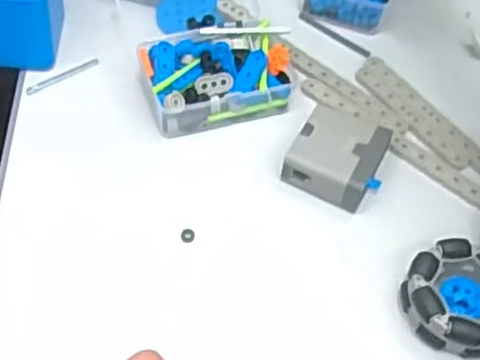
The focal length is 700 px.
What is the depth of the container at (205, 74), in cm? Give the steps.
Endpoints: (144, 90), (288, 57)
True size ≈ 9.8 cm
Size in the image = √((288 − 144)² + (90 − 57)²) = 148 px
Depth = focal length × true size ÷ size in the image = 700 × 9.8 ÷ 148 = 46.4 cm
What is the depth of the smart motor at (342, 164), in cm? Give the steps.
Endpoints: (353, 116), (315, 197)
True size ≈ 5.5 cm
Size in the image = √((353 − 315)² + (197 − 116)²) = 89 px
Depth = focal length × true size ÷ size in the image = 700 × 5.5 ÷ 89 = 43.3 cm
